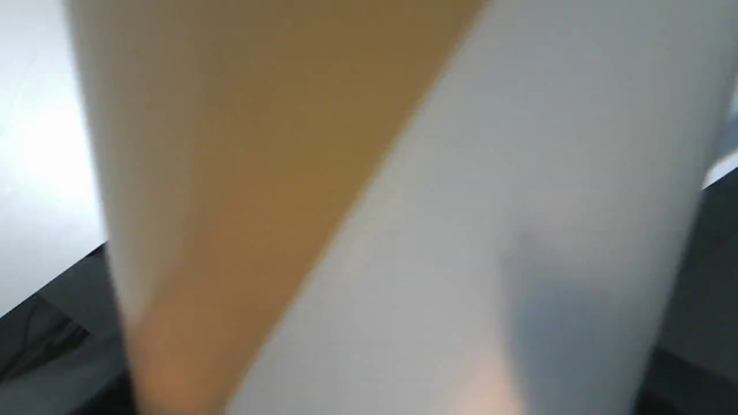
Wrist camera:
Tell me the distance between the camera and the point at x=26, y=282.
A. 0.25 metres B. 0.60 metres C. 0.92 metres D. 0.39 metres
Answer:
D.
Tell me the distance between the camera and the point at x=46, y=30.
A. 0.27 metres B. 0.41 metres
Answer:
A.
Tell me the distance between the camera and the point at x=58, y=112.
A. 0.21 metres B. 0.31 metres
Answer:
B.
Tell me the distance between the camera and the point at x=84, y=249.
A. 0.43 metres B. 0.16 metres C. 0.10 metres D. 0.26 metres
Answer:
A.
